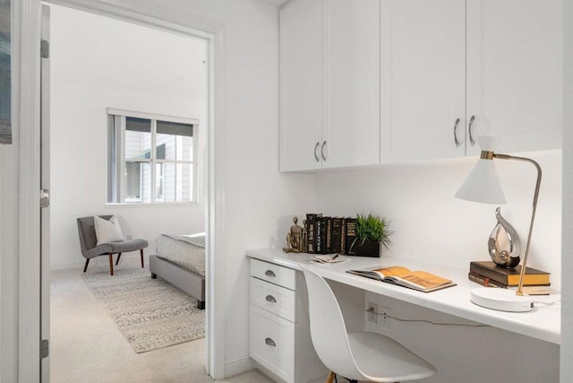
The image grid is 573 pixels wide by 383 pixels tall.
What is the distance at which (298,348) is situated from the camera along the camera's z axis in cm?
202

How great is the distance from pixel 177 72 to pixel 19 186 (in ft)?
11.6

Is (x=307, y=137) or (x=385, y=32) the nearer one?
(x=385, y=32)

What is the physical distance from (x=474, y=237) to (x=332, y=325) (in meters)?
0.91

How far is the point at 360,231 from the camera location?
89.0 inches

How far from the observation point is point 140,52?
13.8ft

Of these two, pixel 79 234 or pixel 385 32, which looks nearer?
pixel 385 32

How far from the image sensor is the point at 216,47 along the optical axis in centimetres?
232

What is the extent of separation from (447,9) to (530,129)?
26.4 inches

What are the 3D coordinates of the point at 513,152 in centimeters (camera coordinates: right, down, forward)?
(87, -15, 138)

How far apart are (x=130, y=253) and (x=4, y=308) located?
14.3 feet

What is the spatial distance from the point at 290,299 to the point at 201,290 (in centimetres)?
174

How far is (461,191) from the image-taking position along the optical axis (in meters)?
1.26

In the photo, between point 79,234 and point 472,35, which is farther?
point 79,234

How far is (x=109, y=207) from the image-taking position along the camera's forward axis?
5613 millimetres

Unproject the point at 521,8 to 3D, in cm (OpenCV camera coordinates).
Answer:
(88, -68, 135)

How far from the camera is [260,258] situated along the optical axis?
230 centimetres

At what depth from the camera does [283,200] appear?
104 inches

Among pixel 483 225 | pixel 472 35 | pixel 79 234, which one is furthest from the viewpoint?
pixel 79 234

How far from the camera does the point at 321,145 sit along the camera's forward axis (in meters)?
2.29

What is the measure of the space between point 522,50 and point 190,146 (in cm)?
578

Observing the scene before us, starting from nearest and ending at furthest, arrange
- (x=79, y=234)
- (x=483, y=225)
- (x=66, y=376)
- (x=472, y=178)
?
(x=472, y=178) < (x=483, y=225) < (x=66, y=376) < (x=79, y=234)

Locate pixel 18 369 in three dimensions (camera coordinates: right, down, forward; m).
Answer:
(-1.31, 0.87, 1.77)
